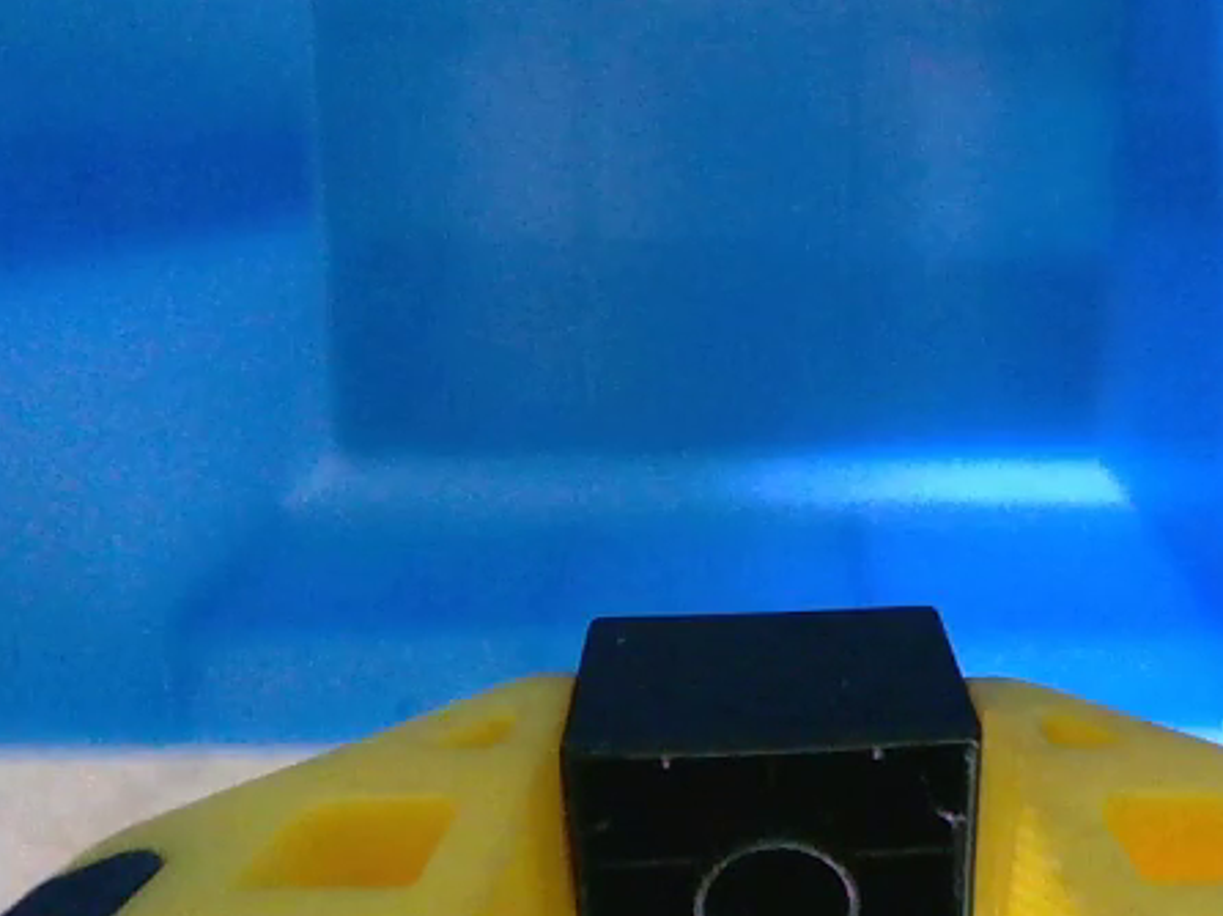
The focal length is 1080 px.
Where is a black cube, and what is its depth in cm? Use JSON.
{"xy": [769, 766], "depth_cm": 7.9}
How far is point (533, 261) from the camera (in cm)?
17.1
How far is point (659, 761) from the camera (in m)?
0.08
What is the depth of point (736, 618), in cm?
9.4
